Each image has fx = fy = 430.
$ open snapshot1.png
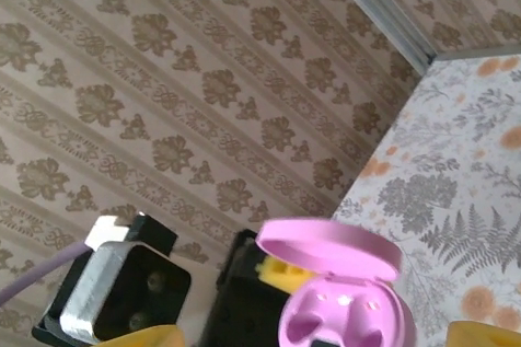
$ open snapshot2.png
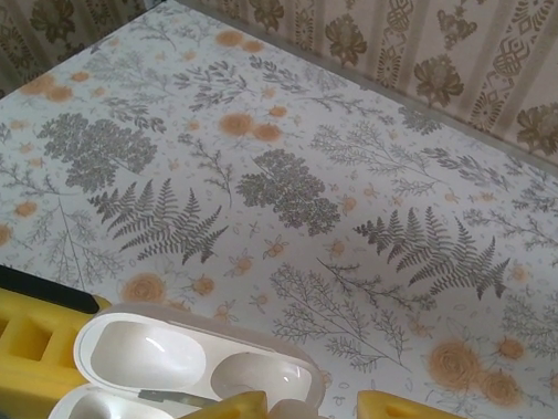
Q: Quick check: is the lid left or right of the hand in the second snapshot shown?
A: Left.
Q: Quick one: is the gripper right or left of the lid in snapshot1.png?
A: Left.
